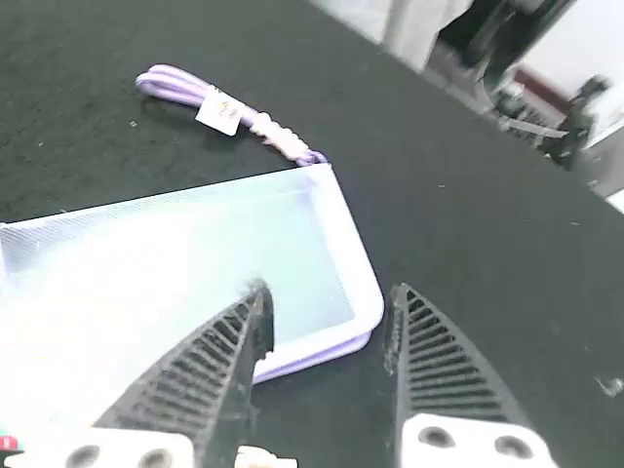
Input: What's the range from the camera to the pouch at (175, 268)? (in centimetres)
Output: 27.7 cm
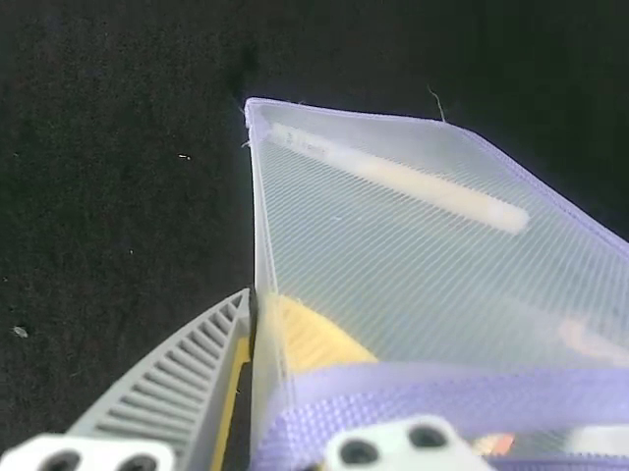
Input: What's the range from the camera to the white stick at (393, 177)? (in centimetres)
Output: 23.2 cm
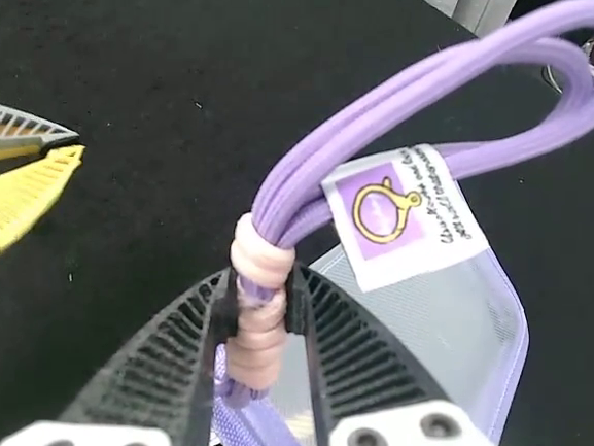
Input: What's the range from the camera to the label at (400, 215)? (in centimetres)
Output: 10.8 cm
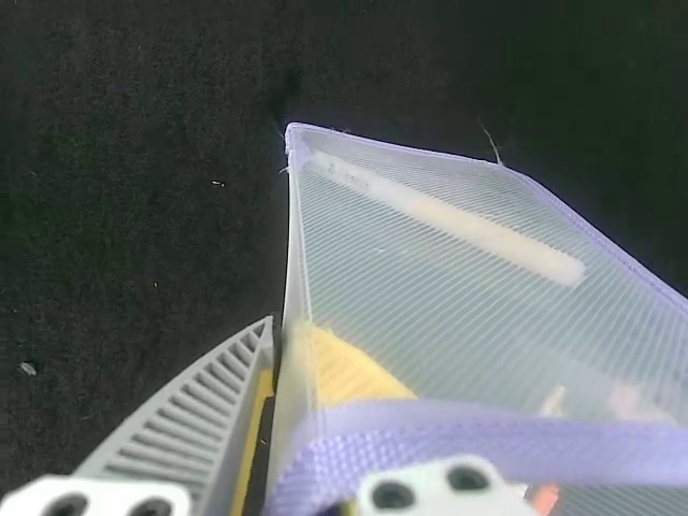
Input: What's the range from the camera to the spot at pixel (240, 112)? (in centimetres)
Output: 24.4 cm
